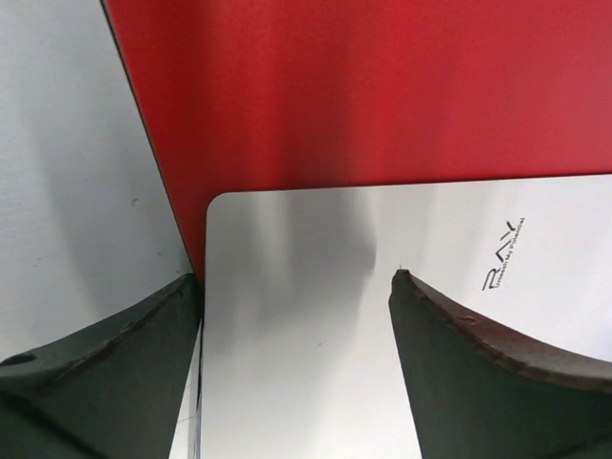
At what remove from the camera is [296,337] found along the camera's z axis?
0.178 m

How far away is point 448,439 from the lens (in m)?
0.090

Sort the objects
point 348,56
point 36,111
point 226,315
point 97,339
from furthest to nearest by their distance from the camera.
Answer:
point 226,315 > point 348,56 > point 36,111 > point 97,339

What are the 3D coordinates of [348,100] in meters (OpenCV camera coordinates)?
(0.014, -0.042, 0.137)

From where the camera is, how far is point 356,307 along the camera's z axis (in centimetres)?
18.5

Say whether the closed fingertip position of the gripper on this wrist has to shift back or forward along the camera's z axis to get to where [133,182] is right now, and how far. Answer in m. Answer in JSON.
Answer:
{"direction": "back", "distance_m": 0.021}

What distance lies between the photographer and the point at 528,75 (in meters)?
0.166

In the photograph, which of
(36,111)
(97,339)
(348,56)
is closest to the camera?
(97,339)

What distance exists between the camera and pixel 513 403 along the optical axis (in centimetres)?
6.3

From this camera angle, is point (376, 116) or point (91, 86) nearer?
point (91, 86)

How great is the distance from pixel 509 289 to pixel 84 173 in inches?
8.75

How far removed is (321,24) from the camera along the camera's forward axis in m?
0.121

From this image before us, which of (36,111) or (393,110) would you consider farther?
(393,110)

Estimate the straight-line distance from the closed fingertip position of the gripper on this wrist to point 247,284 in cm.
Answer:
1.8

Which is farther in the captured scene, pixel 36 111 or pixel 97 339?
pixel 36 111

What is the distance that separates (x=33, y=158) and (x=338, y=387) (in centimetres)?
16.6

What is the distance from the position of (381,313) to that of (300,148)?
0.311ft

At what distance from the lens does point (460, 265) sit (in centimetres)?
20.7

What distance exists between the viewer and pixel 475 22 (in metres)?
0.142

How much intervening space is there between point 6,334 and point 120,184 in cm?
6.3

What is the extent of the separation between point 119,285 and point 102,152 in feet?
0.154

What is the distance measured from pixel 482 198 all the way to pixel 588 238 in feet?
0.364

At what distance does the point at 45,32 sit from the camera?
0.336ft

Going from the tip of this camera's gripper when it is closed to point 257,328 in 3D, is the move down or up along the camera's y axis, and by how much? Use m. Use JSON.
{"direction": "down", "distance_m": 0.021}

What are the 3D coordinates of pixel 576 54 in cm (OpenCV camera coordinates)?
(11.2, -7.2, 17.3)

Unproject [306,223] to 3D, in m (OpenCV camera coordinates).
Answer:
(0.000, -0.002, 0.152)

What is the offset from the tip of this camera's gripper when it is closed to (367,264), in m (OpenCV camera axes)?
(0.031, -0.004, 0.027)
